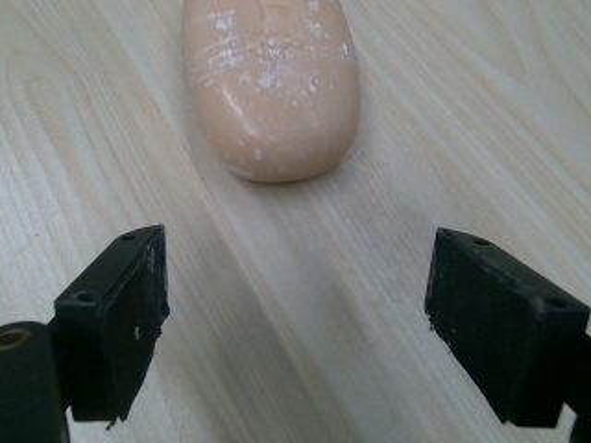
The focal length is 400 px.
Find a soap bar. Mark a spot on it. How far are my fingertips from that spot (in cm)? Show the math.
Where the fingertips would meet: at (289, 244), depth ≈ 11.2 cm
Soap bar: at (268, 83), depth ≈ 12.3 cm
Ahead = object depth - fingertip depth = 12.3 - 11.2 = 1.1 cm
Right of the fingertips ≈ -0.5 cm
Down from the fingertips ≈ -4.9 cm
Total distance = √(ahead² + right² + down²) = √(1.1² + (-0.5)² + (-4.9)²) = 5.0 cm
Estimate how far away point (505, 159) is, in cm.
15.1
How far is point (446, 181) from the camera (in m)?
0.147
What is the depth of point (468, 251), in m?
0.082
